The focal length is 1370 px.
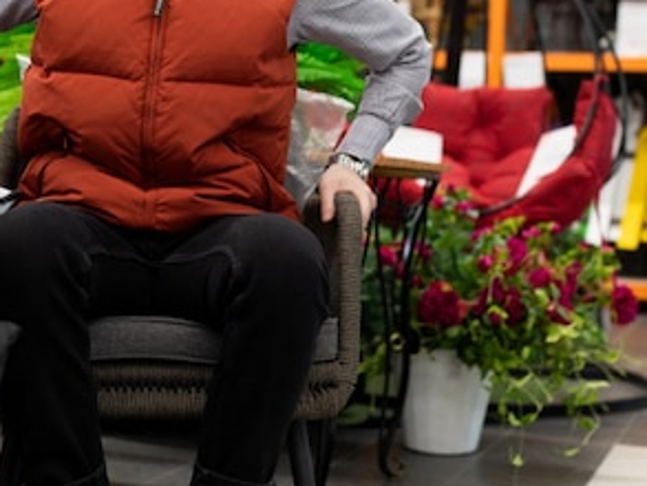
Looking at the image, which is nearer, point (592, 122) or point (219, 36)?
point (219, 36)

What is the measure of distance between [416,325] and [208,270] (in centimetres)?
116

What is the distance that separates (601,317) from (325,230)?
7.48 feet

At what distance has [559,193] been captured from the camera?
141 inches

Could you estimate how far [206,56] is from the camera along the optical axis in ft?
5.86

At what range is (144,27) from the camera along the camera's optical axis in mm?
1780

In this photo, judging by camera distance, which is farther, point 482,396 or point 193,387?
point 482,396

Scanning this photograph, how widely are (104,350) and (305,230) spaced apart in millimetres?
290

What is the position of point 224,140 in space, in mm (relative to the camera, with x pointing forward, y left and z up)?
(1827, 133, 138)

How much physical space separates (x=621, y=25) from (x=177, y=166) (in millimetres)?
4713

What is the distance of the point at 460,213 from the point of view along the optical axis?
306 centimetres

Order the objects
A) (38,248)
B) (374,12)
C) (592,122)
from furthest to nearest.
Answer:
(592,122), (374,12), (38,248)

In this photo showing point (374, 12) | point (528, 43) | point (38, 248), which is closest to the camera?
point (38, 248)

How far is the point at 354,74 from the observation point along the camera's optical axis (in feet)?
8.40

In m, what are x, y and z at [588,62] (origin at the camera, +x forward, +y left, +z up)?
(5.93, -1.16, 0.79)

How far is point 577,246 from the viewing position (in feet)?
10.2

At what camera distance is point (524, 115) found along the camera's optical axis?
4289 mm

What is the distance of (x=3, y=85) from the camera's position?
2580 millimetres

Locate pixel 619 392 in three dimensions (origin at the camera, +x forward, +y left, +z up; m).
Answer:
(3.77, -0.82, -0.41)

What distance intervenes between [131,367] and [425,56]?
701mm

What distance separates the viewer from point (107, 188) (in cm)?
178

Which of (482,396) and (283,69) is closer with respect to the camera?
(283,69)

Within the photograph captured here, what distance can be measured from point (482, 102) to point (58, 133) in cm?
268
